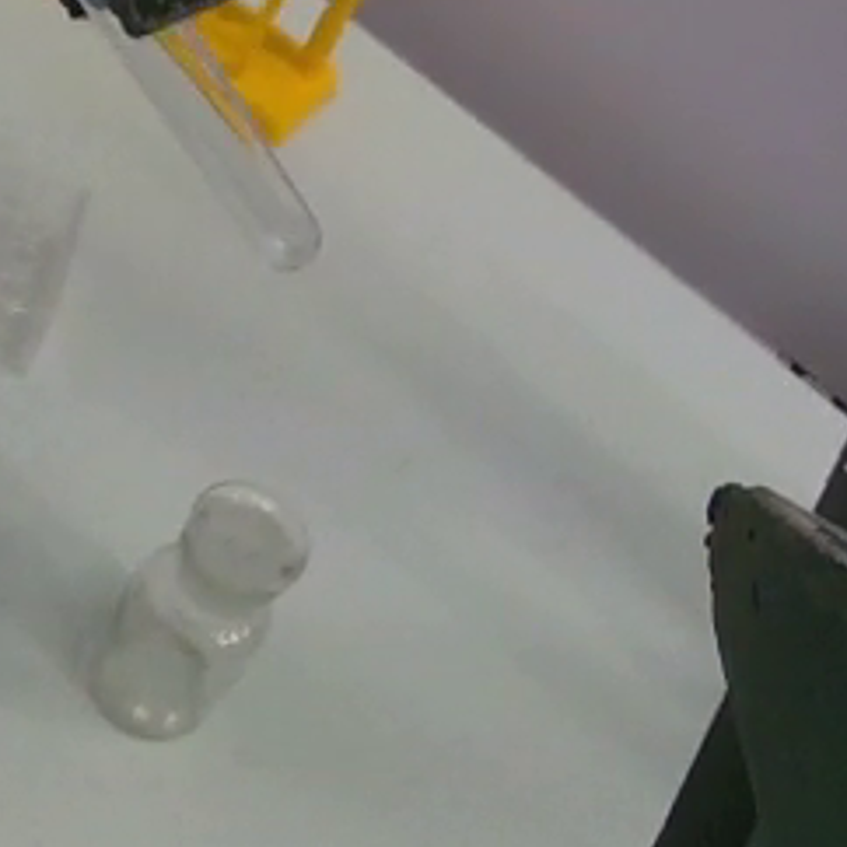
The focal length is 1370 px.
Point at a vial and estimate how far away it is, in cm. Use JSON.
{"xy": [194, 603], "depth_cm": 41.0}
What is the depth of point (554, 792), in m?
0.50
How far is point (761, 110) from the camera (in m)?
0.79
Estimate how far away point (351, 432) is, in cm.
58.0
